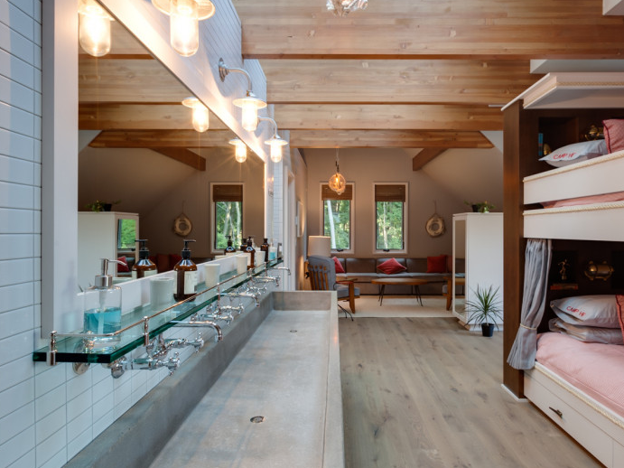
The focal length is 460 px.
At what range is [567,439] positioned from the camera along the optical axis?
2797 millimetres

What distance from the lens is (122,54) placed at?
1.28 m

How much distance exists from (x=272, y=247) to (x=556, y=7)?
2.69 meters

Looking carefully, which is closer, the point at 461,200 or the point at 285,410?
the point at 285,410

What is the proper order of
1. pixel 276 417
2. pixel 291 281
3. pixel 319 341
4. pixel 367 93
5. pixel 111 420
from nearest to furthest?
pixel 111 420 < pixel 276 417 < pixel 319 341 < pixel 367 93 < pixel 291 281

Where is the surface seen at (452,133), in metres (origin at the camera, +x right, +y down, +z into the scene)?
(1.97, -1.40, 6.36)

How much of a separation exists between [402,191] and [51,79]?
30.2 feet

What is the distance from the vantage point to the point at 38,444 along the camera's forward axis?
3.06 feet

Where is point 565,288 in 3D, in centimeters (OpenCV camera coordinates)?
(197, 42, 345)

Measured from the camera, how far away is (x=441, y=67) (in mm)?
3833

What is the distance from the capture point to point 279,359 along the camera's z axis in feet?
7.06

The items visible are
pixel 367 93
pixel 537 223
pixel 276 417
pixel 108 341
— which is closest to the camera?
pixel 108 341

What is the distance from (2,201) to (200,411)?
101 centimetres

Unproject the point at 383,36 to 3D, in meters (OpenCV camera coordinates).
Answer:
(0.43, -1.18, 2.75)

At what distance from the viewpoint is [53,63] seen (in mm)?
959

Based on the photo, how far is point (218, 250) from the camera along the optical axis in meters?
2.23

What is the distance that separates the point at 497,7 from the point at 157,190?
2.28 m

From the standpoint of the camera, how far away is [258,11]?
2.87 m

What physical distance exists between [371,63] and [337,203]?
6.15 metres

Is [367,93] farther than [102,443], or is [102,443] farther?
[367,93]

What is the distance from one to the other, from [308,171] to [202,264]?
8.08 meters

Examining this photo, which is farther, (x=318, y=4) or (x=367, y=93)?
(x=367, y=93)

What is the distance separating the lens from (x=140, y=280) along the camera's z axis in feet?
4.59
